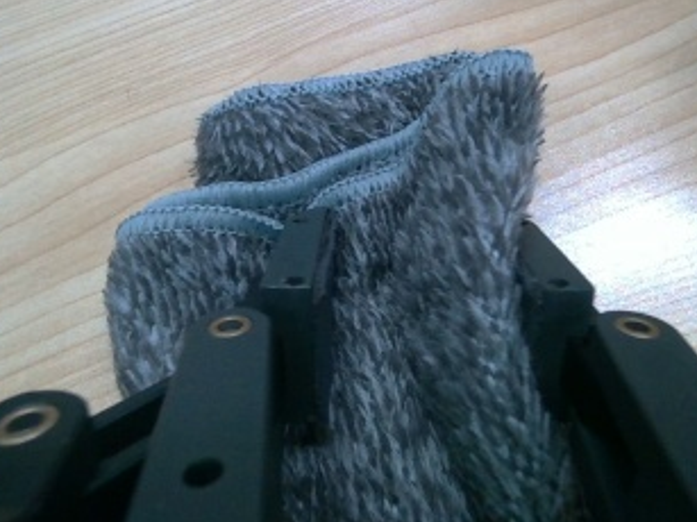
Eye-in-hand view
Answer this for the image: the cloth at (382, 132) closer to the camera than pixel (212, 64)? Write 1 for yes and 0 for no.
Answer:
1
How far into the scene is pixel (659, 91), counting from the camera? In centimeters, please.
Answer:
12.7 cm.
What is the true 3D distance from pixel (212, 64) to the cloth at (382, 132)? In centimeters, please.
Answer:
7.8 cm.
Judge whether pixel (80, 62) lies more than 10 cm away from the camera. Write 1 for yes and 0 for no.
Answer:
1
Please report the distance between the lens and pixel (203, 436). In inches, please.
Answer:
2.2 in.
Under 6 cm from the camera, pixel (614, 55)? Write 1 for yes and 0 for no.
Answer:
0
